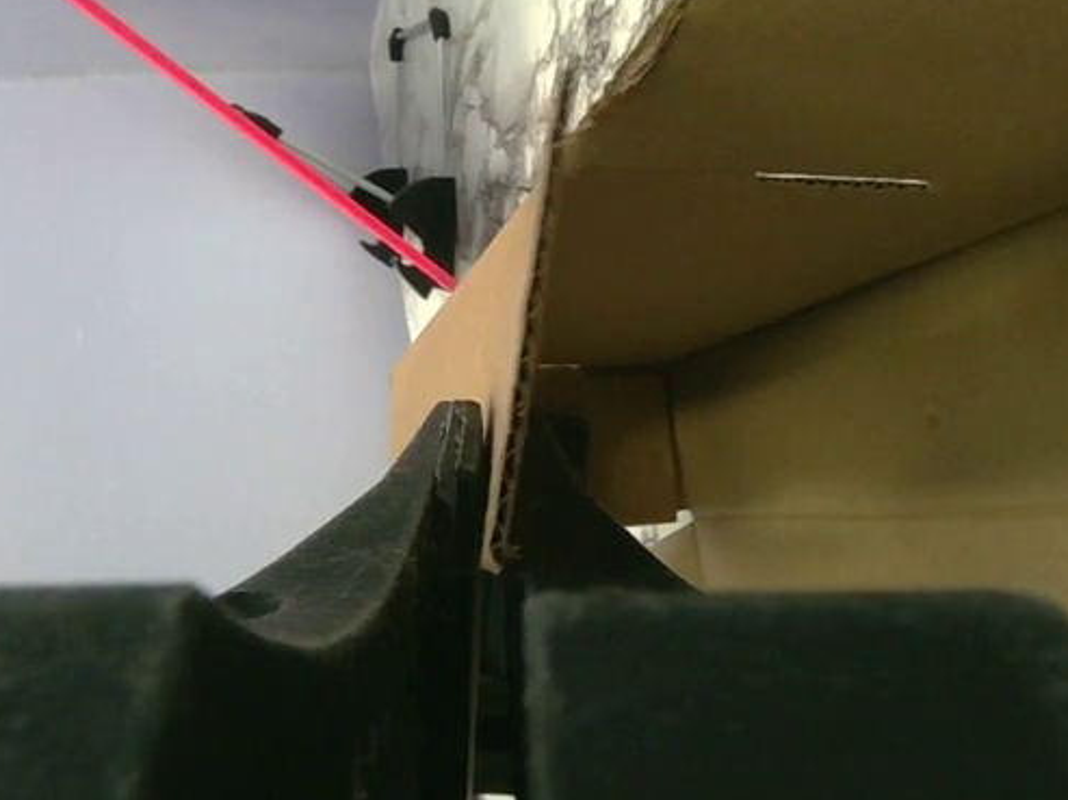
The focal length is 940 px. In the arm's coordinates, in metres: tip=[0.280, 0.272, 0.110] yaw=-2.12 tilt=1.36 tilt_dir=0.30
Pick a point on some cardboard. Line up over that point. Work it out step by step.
Cardboard: pixel (910, 356)
Going straight down, the gripper lands at: (1005, 380)
Gap right in the picture ≈ -0.026 m
Gap up in the picture ≈ -0.001 m
Picture right, in the arm's axes = (cos(yaw), sin(yaw)) = (cos(-2.12), sin(-2.12)) = (-0.522, -0.853)
Picture up, in the arm's axes = (-sin(yaw), cos(yaw)) = (0.853, -0.522)
Move = gap right × picture right + gap up × picture up = -0.026 × (-0.522, -0.853) + (-0.001) × (0.853, -0.522) = (0.013, 0.023) m
New position = tip + move = (0.280, 0.272) + (0.013, 0.023) = (0.293, 0.295) m
Length of the move = √(0.013² + 0.023²) = 0.026 m
Lined up to begin with (within 0.02 m)? 0.026 ≥ 0.02, so no
